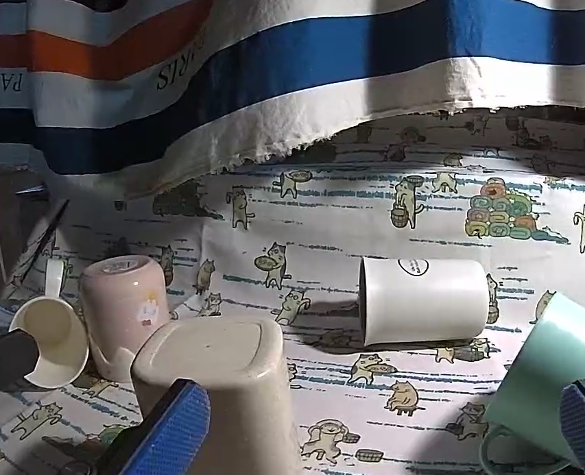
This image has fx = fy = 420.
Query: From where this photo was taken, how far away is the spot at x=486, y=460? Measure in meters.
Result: About 0.191 meters.
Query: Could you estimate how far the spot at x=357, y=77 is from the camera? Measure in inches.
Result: About 15.1 inches.
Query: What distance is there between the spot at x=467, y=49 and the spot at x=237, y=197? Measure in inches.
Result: About 12.0 inches.
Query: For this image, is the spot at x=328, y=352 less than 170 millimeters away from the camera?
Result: No.
